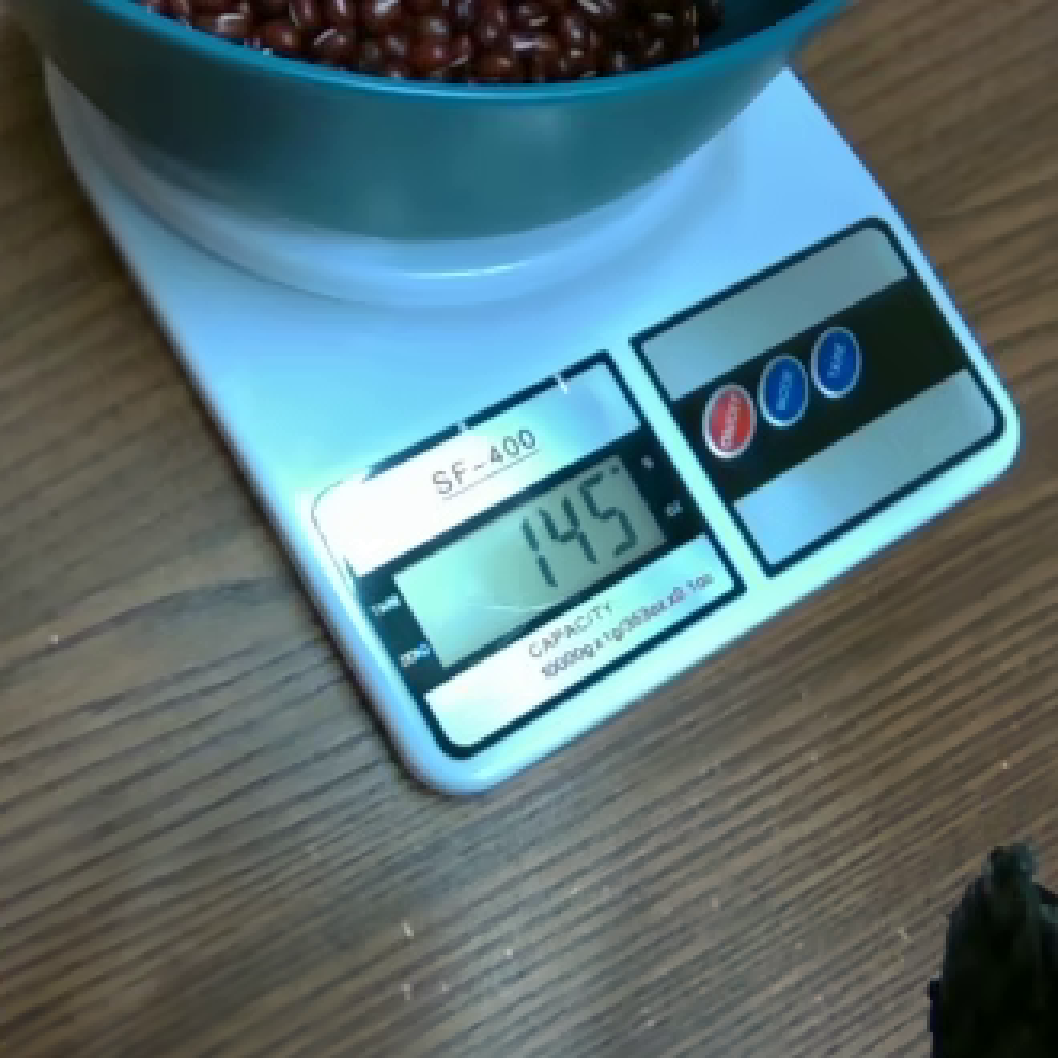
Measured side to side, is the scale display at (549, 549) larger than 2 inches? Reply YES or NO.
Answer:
NO.
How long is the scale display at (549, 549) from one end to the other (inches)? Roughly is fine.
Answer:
2
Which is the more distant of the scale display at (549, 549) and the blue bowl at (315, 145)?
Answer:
scale display
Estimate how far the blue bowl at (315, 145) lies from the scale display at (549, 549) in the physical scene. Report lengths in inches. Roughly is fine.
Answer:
3
